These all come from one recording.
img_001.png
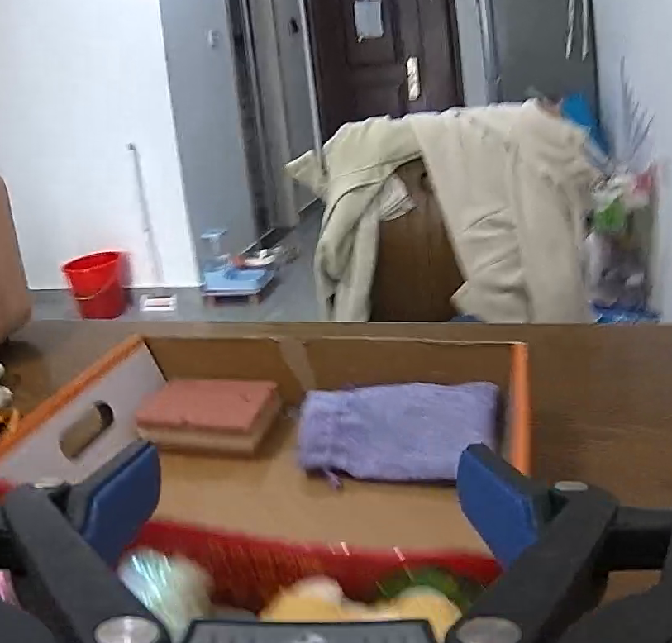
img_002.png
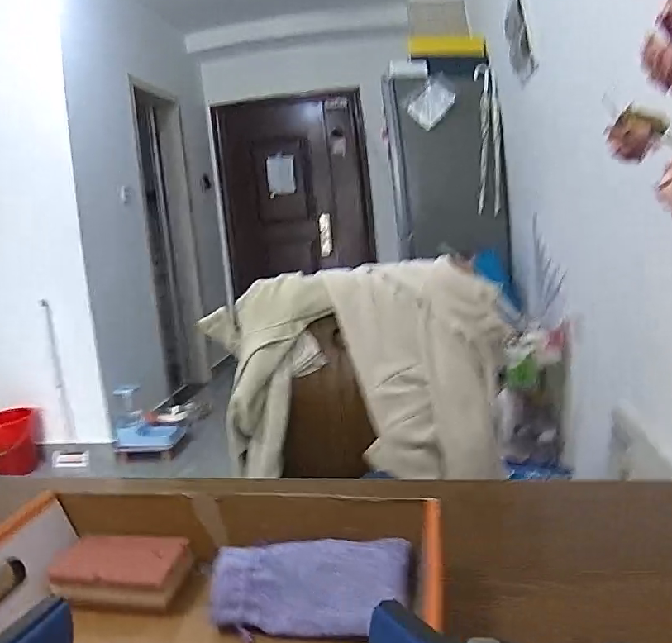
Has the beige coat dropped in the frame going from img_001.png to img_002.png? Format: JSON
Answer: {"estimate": "yes"}
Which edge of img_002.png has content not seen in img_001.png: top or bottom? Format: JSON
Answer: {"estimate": "top"}
